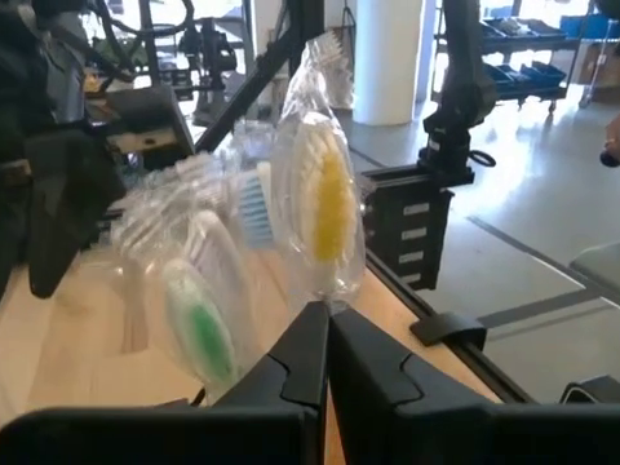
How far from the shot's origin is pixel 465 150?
2.142 ft

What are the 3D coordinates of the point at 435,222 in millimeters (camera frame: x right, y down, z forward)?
(198, -15, 670)

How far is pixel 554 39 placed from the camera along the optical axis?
4543 mm

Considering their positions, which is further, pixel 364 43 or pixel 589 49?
pixel 589 49

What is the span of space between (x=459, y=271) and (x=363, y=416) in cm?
209.1

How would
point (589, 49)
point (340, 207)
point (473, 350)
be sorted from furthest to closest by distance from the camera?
point (589, 49) > point (473, 350) > point (340, 207)

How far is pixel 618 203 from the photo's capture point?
2.740 metres

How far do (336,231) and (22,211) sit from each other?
211 mm

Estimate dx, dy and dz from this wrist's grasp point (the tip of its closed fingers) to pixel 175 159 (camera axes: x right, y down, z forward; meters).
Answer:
(-0.086, -0.064, 0.138)

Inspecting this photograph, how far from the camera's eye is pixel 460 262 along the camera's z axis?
2110mm

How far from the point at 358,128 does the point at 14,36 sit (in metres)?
4.295

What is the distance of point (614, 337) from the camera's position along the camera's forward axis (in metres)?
1.605

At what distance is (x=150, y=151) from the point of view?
240 millimetres

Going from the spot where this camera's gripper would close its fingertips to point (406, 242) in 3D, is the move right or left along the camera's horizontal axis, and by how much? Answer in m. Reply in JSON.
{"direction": "right", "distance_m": 0.145}

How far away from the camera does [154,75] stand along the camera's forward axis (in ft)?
6.165

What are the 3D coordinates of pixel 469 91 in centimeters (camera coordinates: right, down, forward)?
(22.2, -19.7, 59.4)

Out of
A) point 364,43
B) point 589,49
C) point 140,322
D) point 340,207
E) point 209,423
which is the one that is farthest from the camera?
point 589,49

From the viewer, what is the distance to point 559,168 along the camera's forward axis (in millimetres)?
3354

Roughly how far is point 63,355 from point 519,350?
158.8cm

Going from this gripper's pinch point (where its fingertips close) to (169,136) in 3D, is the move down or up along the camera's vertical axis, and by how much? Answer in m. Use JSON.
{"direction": "up", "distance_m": 0.075}

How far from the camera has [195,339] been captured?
99 millimetres

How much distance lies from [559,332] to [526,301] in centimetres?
20.5

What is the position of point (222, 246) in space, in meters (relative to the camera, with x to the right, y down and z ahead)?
(-0.020, 0.003, 0.097)

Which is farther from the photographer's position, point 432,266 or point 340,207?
point 432,266

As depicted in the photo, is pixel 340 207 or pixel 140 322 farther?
pixel 140 322

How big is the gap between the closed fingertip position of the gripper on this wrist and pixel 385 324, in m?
0.272

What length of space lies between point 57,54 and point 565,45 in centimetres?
555.1
